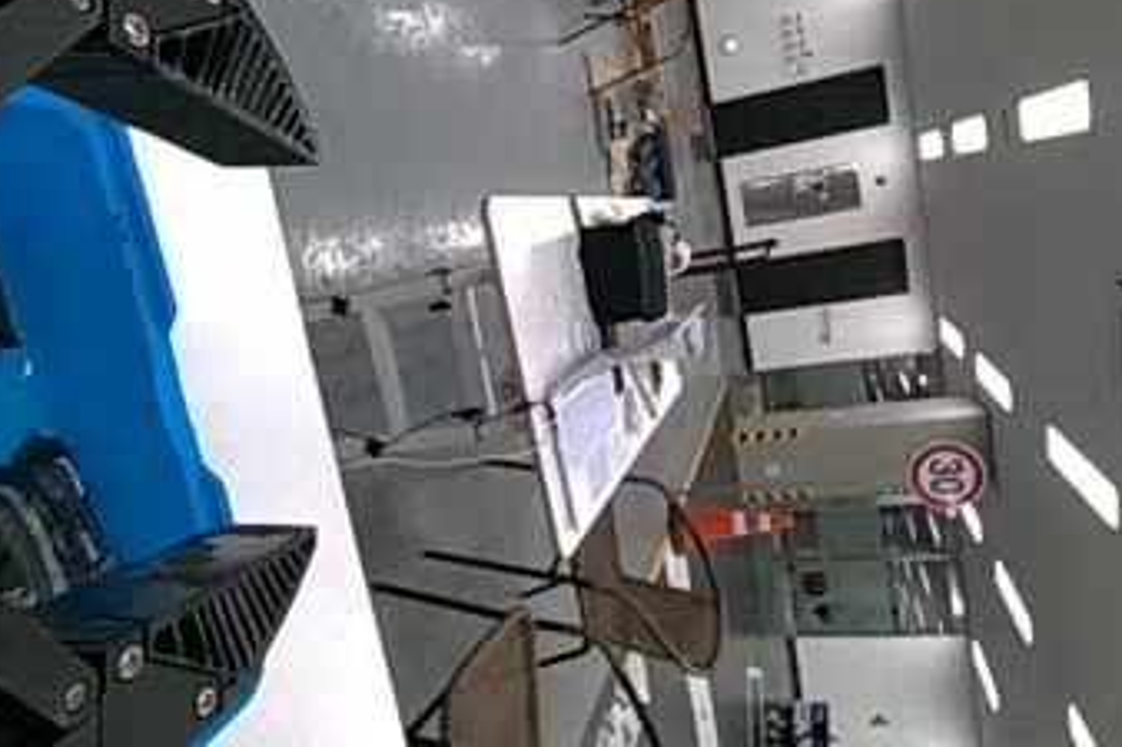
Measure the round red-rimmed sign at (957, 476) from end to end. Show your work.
True span ≈ 43.9 cm
Endpoints: (911, 476), (984, 476)
Apparent span = 984 - 911 = 73 px
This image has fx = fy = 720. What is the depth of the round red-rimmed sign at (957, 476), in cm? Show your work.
Distance = focal length · true span / apparent span = 720 · 43.9 / 73 = 433.0 cm
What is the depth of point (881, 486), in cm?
767.3
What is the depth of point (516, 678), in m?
1.56
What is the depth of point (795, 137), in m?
9.32
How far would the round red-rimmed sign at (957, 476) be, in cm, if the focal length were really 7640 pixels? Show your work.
Distance = focal length · true span / apparent span = 7640 · 43.9 / 73 = 4594.5 cm
